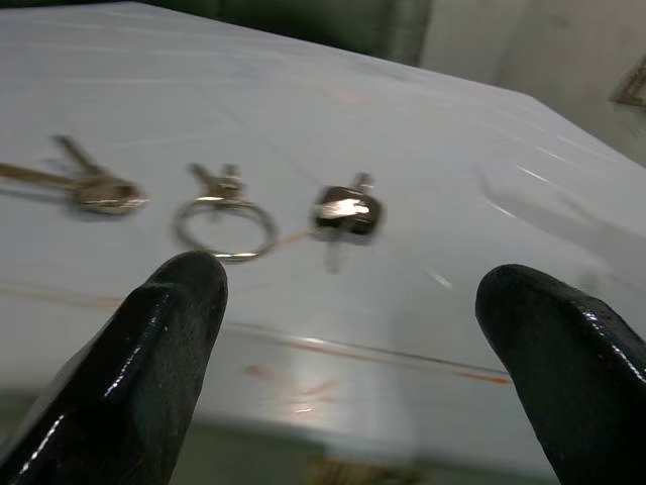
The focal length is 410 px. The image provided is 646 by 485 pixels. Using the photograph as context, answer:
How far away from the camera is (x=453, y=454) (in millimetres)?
116

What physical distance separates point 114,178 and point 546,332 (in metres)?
0.179

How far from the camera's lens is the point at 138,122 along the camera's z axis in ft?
0.843

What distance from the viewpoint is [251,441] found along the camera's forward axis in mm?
110

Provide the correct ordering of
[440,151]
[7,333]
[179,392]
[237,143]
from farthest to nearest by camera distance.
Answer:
[440,151] → [237,143] → [7,333] → [179,392]

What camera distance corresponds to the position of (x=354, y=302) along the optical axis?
0.528ft

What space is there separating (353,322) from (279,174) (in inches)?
4.66

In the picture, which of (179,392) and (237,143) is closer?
(179,392)

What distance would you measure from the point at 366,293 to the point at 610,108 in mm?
1089

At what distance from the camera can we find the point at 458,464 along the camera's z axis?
0.378 ft

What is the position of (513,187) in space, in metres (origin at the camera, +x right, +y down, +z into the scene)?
(0.146, -0.043, 0.322)

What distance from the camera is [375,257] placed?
0.629 feet

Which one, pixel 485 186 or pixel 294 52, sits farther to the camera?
pixel 294 52

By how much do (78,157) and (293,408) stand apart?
0.513 feet

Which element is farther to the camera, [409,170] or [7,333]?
[409,170]

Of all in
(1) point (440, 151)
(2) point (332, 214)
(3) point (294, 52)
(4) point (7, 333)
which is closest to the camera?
(4) point (7, 333)

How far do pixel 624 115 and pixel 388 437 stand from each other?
1.091 metres

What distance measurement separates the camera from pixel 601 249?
0.259 metres

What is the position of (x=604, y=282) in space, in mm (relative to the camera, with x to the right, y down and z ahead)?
(151, 22, 222)

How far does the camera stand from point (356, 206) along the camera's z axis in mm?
202

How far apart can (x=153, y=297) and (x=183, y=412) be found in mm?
23

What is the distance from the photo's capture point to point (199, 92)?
343 millimetres

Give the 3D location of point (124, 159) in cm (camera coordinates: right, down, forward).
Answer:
(-10.6, -4.3, 21.1)
